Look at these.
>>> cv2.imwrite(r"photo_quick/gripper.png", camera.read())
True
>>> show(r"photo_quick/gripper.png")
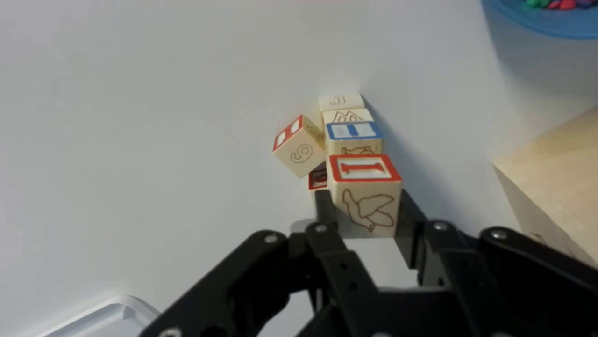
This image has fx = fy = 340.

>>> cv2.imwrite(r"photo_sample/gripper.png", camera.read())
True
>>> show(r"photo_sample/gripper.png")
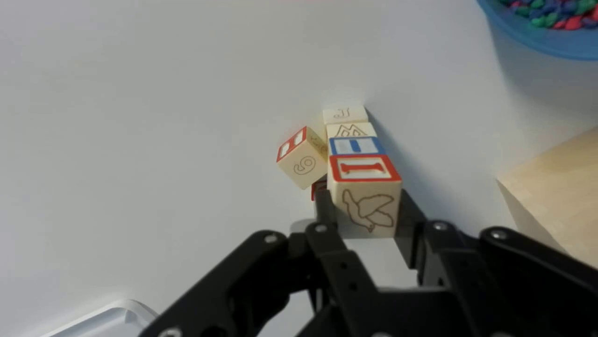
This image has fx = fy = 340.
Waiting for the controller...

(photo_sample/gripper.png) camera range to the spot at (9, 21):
23.3 centimetres
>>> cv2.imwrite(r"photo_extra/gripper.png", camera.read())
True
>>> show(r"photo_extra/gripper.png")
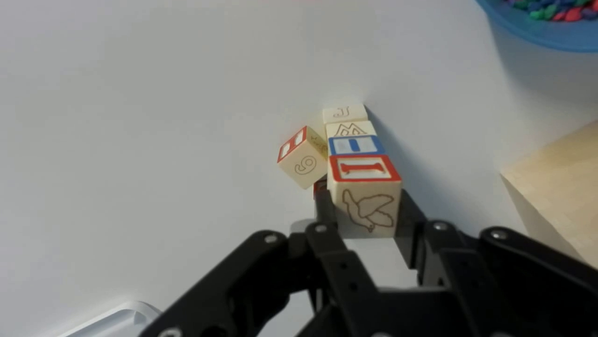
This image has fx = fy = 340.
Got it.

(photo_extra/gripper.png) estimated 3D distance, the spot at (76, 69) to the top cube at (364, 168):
22.1 centimetres
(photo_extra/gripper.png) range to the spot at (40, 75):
25.0 centimetres
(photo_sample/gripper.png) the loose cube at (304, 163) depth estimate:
24.6 centimetres
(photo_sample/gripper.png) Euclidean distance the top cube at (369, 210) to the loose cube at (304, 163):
9.7 centimetres
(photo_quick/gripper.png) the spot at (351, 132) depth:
18.6 centimetres
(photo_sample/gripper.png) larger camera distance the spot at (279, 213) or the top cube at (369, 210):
The spot at (279, 213)
